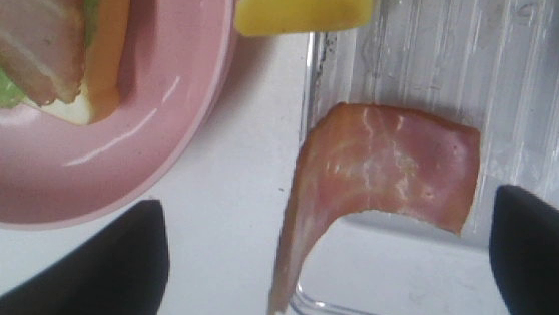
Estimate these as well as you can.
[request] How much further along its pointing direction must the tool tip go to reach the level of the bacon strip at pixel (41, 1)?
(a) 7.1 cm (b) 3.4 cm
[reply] (a)
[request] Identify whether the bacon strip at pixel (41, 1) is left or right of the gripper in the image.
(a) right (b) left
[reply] (b)
